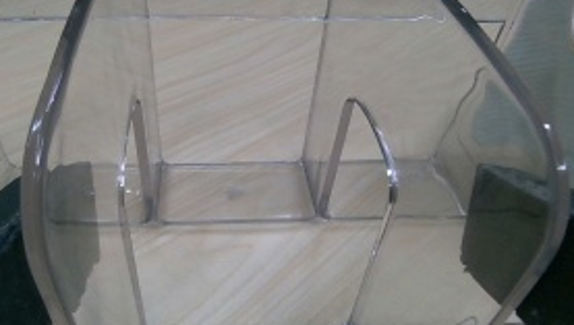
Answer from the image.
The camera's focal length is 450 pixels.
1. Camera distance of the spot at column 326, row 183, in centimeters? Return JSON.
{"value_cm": 23.4}
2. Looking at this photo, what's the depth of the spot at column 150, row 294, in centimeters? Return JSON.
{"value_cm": 18.5}
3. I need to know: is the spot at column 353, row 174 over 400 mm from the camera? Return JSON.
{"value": false}
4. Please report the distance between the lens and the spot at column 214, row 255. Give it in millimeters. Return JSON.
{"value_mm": 203}
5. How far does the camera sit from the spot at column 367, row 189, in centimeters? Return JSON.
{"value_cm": 24.4}
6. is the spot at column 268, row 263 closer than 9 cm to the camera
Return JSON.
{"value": false}
